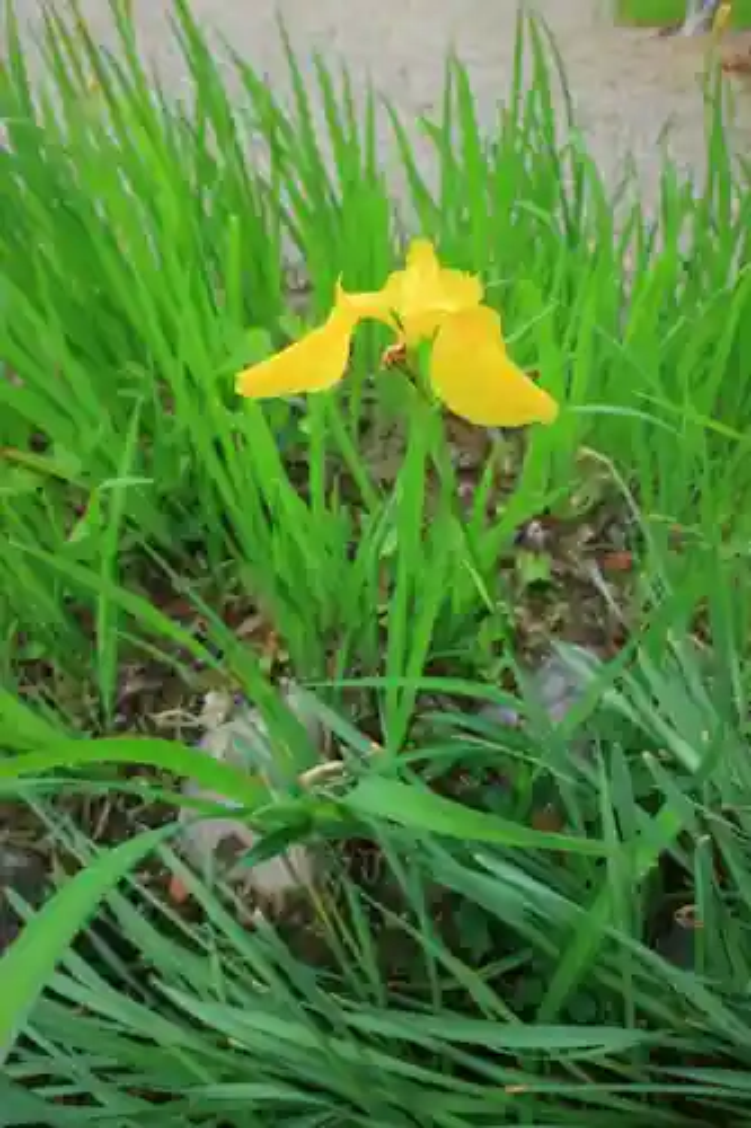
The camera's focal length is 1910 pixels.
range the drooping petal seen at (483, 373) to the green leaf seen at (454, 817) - 11.9 cm
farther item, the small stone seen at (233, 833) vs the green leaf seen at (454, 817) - The small stone
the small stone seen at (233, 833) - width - 5.4 cm
